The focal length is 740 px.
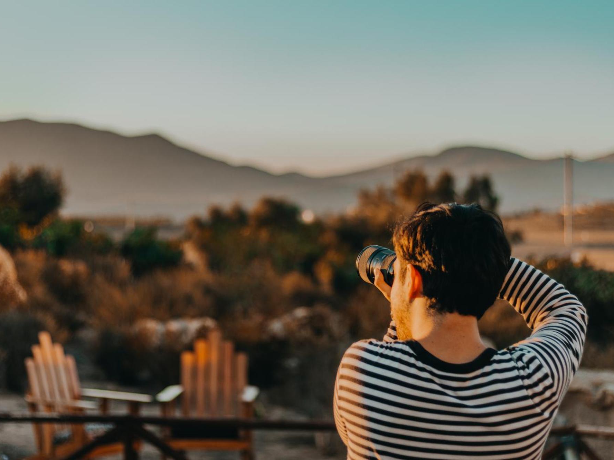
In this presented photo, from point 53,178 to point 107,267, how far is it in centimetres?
1196

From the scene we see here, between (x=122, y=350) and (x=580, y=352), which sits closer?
(x=580, y=352)

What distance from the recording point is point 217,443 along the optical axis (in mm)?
5044

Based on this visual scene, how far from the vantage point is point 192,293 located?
11.4 m

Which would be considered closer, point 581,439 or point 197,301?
point 581,439

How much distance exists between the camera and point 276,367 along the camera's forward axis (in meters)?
9.01

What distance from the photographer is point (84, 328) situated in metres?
10.6

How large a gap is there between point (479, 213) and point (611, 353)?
6.09 metres

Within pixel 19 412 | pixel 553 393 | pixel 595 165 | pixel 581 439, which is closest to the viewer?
pixel 553 393

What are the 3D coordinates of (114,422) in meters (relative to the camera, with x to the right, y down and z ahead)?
(-0.75, 0.76, 2.92)

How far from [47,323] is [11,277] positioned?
6.11 feet

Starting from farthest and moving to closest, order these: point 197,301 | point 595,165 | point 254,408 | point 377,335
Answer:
point 595,165 > point 197,301 > point 377,335 > point 254,408

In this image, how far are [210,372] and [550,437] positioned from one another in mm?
2640

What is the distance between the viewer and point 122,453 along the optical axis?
19.5 ft

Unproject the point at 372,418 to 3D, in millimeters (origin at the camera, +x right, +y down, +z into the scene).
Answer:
(100, 287, 1129)

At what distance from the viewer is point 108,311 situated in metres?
10.3

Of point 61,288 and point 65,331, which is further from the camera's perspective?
point 61,288

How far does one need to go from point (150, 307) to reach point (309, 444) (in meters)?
3.97

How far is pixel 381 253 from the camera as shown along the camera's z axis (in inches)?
54.2

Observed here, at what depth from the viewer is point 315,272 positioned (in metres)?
14.6

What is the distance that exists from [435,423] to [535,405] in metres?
0.17

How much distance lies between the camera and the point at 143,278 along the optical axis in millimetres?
12889

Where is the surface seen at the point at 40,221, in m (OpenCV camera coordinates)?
(-8.23, -0.28, 22.89)
